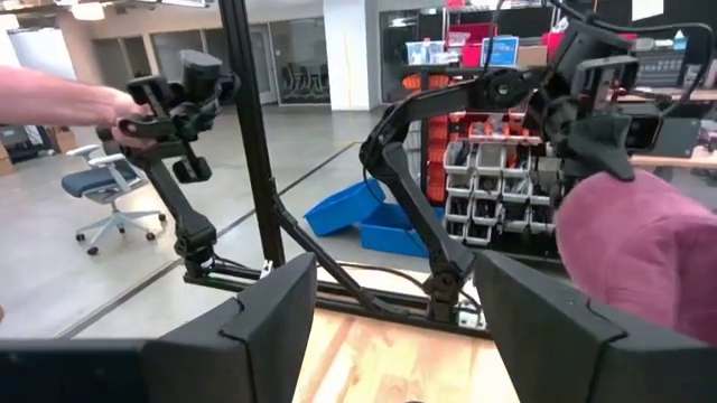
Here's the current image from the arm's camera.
How far does the camera sit from point column 474, row 209? Roughly is fine. Use a full sentence. The estimated depth of point column 474, row 209 from the camera is 91 inches.
How far off is point column 474, row 209 from point column 459, row 197? Roughly is fine. Use a full sentence. In the real scene, point column 459, row 197 and point column 474, row 209 are separated by 5 inches, point to point.
Work out which of point column 268, row 381 and point column 459, row 197 is closer to the camera. Use a full sentence. Comparing how far point column 268, row 381 and point column 459, row 197 are from the camera, the nearer is point column 268, row 381.
